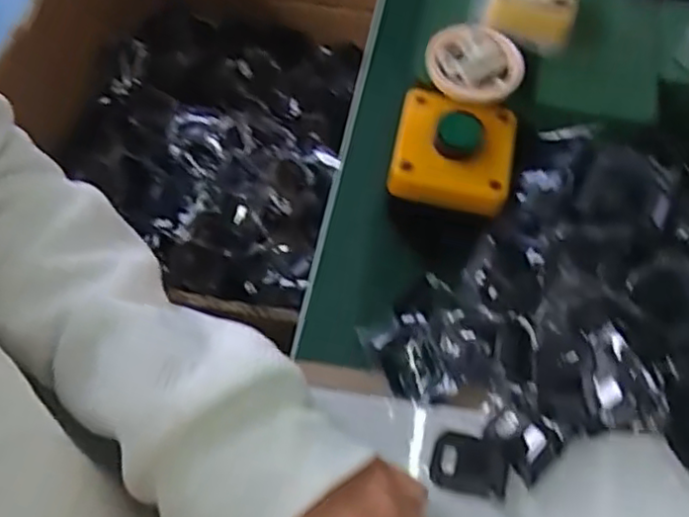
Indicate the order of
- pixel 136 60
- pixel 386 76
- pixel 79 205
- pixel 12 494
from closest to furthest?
1. pixel 12 494
2. pixel 79 205
3. pixel 386 76
4. pixel 136 60

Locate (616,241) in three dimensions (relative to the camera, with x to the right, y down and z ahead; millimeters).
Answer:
(140, -9, 325)

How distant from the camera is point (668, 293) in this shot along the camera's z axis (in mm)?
327

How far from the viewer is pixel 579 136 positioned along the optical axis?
401 millimetres

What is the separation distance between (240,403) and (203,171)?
1.142ft

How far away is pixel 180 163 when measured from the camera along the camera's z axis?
59.7cm

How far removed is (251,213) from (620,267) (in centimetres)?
33.8

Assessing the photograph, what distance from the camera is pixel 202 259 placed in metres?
0.557

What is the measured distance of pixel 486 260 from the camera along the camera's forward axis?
378mm

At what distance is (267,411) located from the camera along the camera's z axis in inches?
11.34

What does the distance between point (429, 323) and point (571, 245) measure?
0.302ft

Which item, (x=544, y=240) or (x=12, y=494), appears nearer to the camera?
(x=12, y=494)

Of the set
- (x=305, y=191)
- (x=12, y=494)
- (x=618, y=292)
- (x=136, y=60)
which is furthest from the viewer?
(x=136, y=60)

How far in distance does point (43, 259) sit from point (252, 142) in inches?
12.11

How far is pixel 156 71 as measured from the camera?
0.686m

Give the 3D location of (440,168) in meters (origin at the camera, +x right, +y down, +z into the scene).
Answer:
(0.055, -0.052, 0.373)

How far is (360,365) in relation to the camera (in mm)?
373

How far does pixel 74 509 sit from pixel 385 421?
15.1 cm

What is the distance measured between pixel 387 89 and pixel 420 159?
0.375 ft

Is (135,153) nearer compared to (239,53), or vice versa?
(135,153)

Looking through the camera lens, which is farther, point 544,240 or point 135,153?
point 135,153

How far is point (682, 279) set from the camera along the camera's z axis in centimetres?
32.7

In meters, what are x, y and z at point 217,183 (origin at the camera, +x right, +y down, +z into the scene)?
(-0.109, -0.066, 0.587)
